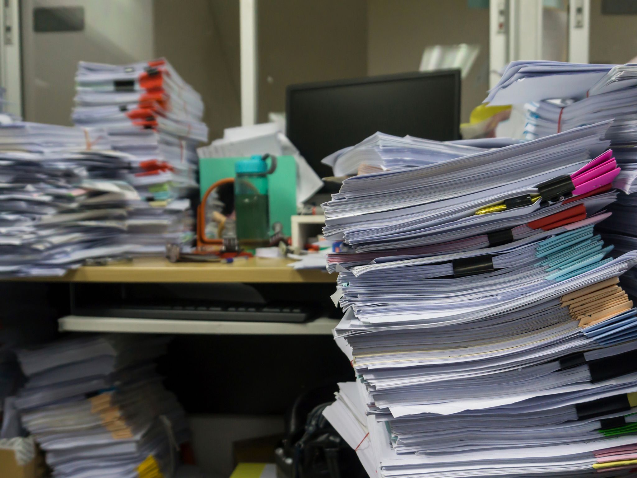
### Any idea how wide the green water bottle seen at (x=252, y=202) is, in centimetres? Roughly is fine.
6 cm

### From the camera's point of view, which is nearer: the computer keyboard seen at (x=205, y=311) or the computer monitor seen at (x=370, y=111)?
The computer keyboard

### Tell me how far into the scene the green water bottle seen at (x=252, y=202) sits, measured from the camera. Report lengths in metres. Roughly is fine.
1.23 m

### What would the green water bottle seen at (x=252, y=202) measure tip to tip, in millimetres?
178 mm

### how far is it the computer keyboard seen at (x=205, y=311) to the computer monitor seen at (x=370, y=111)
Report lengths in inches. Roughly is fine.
21 in

